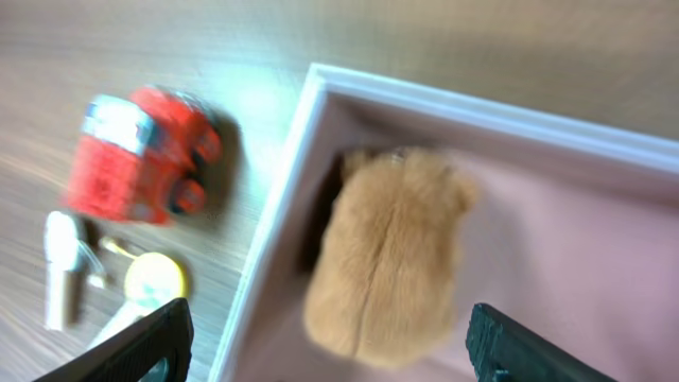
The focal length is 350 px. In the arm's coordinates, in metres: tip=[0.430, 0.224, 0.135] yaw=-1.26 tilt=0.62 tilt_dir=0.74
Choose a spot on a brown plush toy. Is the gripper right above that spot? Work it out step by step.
Brown plush toy: pixel (386, 255)
Spot straight below the gripper: (370, 289)
Gap right in the picture ≈ 0.006 m
Gap up in the picture ≈ 0.014 m
Picture right, in the arm's axes = (cos(yaw), sin(yaw)) = (cos(-1.26), sin(-1.26)) = (0.306, -0.952)
Picture up, in the arm's axes = (-sin(yaw), cos(yaw)) = (0.952, 0.306)
Move = gap right * picture right + gap up * picture up = 0.006 * (0.306, -0.952) + 0.014 * (0.952, 0.306) = (0.015, -0.001) m
Goal = tip + move = (0.430, 0.224) + (0.015, -0.001) = (0.445, 0.223) m
Length of the move = sqrt(0.015^2 + (-0.001)^2) = 0.015 m
Lined up (within 0.02 m)? 0.015 < 0.02, so yes
